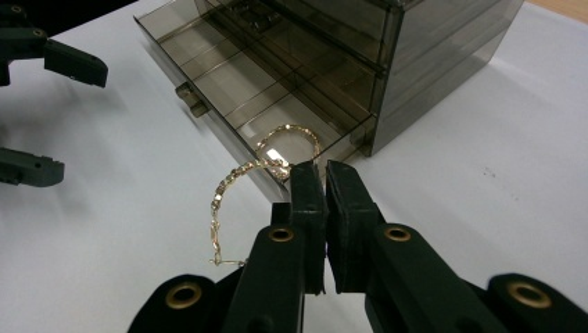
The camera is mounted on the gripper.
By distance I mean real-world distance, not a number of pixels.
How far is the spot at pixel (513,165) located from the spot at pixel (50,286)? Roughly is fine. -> Around 29 cm, point to point.
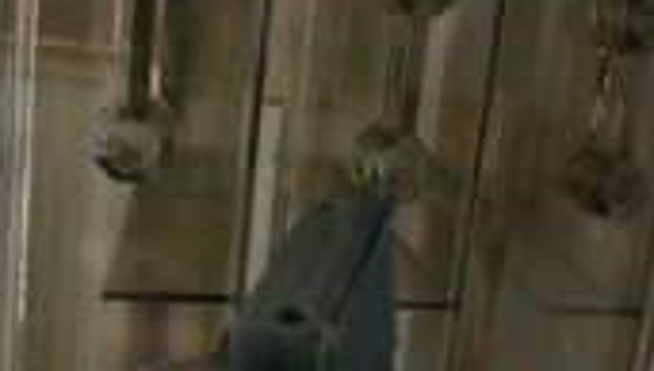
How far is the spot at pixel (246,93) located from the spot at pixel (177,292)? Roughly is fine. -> Around 3 cm, point to point.
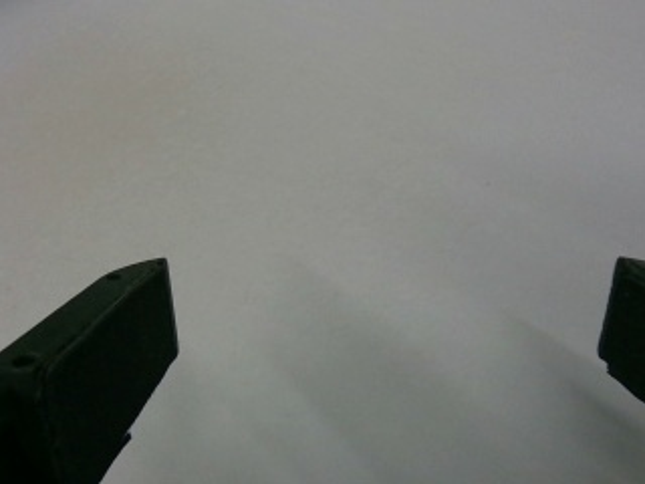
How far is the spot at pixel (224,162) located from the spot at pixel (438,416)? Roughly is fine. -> Around 12 cm, point to point.
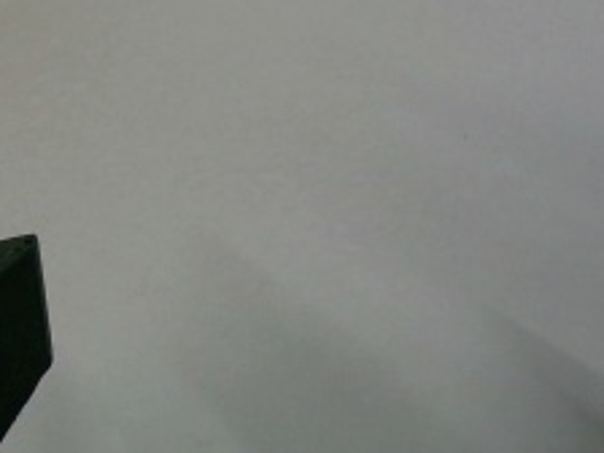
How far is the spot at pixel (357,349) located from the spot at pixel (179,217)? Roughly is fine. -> Around 6 cm, point to point.
